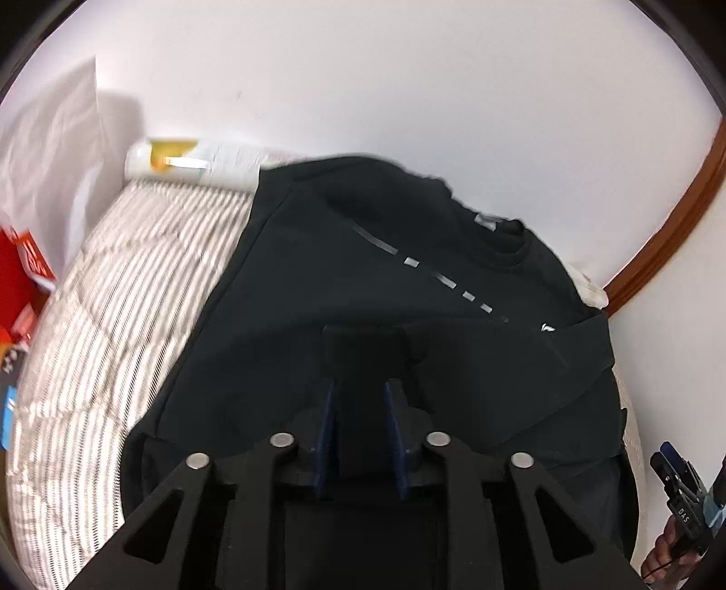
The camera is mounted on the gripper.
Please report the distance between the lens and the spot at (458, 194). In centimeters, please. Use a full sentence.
Seen from the camera, the spot at (458, 194) lies at a depth of 33.9 cm.
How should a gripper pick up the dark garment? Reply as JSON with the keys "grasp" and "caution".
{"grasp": "pinch a fold of the fabric and lift slowly", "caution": "avoid gripping the surface underneath along with it"}
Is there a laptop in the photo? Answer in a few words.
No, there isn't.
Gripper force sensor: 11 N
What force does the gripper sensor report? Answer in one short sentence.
The gripper force sensor reports 11 N.
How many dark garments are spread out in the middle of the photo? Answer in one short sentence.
There is one dark garment spread out.
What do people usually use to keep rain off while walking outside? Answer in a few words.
An umbrella or raincoat.
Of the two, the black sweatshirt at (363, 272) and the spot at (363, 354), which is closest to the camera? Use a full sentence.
Between the black sweatshirt at (363, 272) and the spot at (363, 354), the lens is nearest to the spot at (363, 354).
